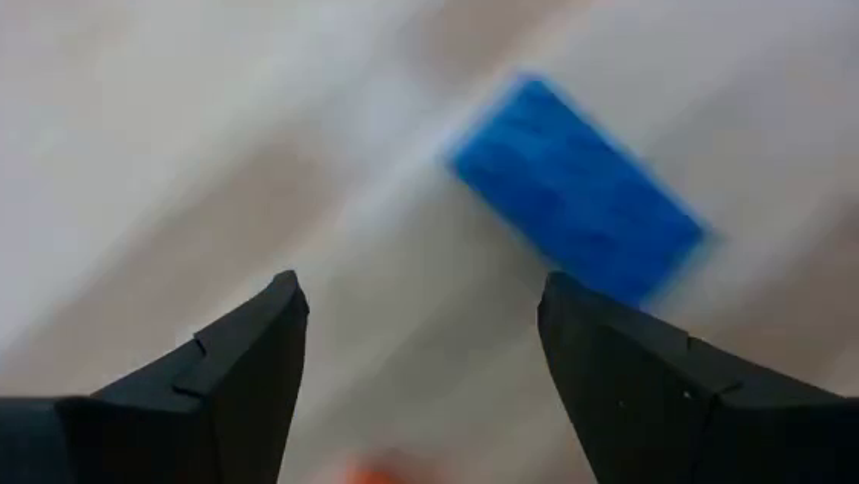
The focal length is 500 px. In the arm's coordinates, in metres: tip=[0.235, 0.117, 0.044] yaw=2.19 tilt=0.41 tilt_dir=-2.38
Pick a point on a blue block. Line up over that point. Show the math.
Blue block: at (562, 183)
Where the gripper would land: (418, 286)
Error right in the image ~ 0.034 m
Error up in the image ~ 0.026 m
Image right, in the arm's axes = (cos(yaw), sin(yaw)) = (cos(2.19), sin(2.19)) = (-0.580, 0.814)
Image up, in the arm's axes = (-sin(yaw), cos(yaw)) = (-0.814, -0.580)
Move = error right * image right + error up * image up = 0.034 * (-0.580, 0.814) + 0.026 * (-0.814, -0.580) = (-0.041, 0.013) m
Goal = tip + move = (0.235, 0.117) + (-0.041, 0.013) = (0.194, 0.130) m
Distance to move = sqrt((-0.041)**2 + 0.013**2) = 0.043 m
Lined up before moving (within 0.02 m)? 0.043 >= 0.02, so no
